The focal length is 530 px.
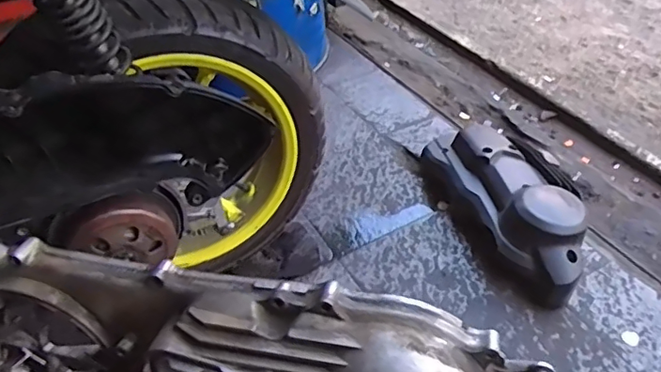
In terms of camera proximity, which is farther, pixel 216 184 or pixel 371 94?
pixel 371 94

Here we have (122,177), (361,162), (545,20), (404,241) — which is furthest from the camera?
(545,20)

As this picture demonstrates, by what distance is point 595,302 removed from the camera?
93.1 centimetres

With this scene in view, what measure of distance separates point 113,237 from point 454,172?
2.389ft

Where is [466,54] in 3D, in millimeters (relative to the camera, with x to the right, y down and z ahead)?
(426, -405, 1683)

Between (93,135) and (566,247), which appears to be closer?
(93,135)

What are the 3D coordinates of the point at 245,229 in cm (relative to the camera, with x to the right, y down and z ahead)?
(-14.3, 7.6, 91.2)

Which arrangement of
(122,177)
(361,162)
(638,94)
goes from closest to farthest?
(122,177) → (361,162) → (638,94)

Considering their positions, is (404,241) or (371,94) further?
(371,94)

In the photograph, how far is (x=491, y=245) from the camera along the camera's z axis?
99.0 cm

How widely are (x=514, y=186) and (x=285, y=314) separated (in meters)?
0.771

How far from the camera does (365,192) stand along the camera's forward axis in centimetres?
119.1

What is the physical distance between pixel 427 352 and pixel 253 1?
1156 millimetres

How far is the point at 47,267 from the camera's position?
1.309 feet

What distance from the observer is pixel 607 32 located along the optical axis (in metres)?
1.689

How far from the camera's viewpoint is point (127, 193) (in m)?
0.602

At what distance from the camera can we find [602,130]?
4.421 feet

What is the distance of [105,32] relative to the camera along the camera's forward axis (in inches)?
22.10

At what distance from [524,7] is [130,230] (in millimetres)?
1645

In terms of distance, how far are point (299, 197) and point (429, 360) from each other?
1.981 feet

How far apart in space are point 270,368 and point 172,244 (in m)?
0.371

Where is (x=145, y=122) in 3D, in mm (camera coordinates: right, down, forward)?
(-208, -70, 618)

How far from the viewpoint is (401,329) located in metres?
0.348
